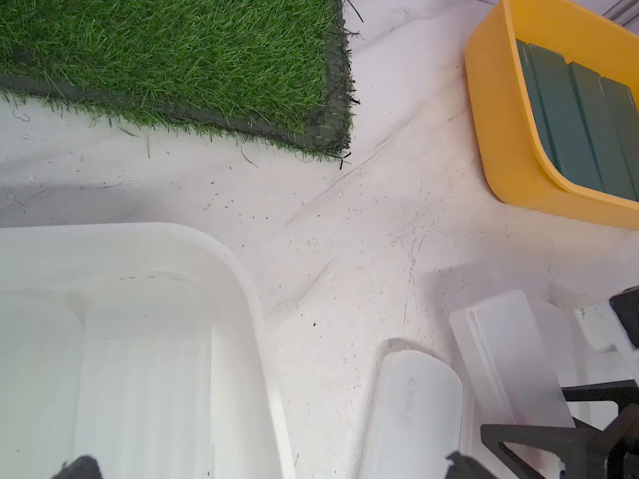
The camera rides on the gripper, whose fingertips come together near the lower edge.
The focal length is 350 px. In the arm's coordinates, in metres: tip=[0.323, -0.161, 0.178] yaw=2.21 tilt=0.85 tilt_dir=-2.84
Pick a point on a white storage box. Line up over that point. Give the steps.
White storage box: at (247, 296)
Spot straight below the gripper: (204, 435)
Gap right in the picture ≈ 0.012 m
Gap up in the picture ≈ 0.071 m
Picture right, in the arm's axes = (cos(yaw), sin(yaw)) = (cos(2.21), sin(2.21)) = (-0.597, 0.803)
Picture up, in the arm's axes = (-sin(yaw), cos(yaw)) = (-0.803, -0.597)
Move = gap right * picture right + gap up * picture up = 0.012 * (-0.597, 0.803) + 0.071 * (-0.803, -0.597) = (-0.064, -0.033) m
New position = tip + move = (0.323, -0.161) + (-0.064, -0.033) = (0.259, -0.194) m
Length of the move = sqrt((-0.064)^2 + (-0.033)^2) = 0.072 m
Lined up to begin with (within 0.02 m)? 0.072 >= 0.02, so no
